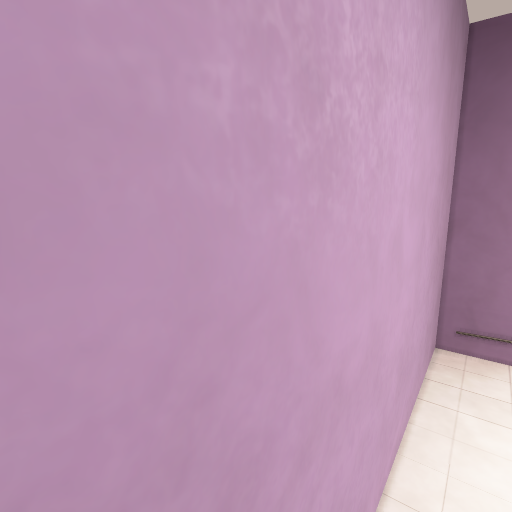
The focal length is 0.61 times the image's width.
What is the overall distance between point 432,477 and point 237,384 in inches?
70.58

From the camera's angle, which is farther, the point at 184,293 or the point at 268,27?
the point at 268,27

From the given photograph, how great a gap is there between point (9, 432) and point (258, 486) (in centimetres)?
47.2

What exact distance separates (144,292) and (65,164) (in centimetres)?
14.1

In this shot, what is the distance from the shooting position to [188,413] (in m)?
0.412

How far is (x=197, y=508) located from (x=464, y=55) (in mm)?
3174

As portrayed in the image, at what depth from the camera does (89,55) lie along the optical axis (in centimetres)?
26.9

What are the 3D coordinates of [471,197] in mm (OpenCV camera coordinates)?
(1776, -482, 2655)

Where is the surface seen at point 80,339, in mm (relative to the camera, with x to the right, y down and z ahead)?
(-157, 75, 288)

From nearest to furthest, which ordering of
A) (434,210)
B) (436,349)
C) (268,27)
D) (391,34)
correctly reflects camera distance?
(268,27) → (391,34) → (434,210) → (436,349)

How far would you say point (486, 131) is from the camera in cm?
252.4

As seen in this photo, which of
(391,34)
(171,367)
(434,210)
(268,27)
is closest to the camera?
(171,367)

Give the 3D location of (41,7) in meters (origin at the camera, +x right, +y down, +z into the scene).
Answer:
(-0.159, -0.184, 0.238)

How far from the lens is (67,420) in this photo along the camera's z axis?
0.287 meters

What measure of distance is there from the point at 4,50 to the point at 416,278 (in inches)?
72.97

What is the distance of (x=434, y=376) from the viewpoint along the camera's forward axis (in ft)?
8.418

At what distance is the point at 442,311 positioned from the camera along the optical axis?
2931 mm

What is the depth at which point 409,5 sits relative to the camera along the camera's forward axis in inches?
41.19

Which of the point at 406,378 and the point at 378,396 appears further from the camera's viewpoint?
the point at 406,378

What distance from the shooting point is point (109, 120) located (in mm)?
289

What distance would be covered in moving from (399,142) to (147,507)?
1.202 meters

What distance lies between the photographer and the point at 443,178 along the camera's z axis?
2199 millimetres

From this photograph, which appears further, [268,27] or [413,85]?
[413,85]
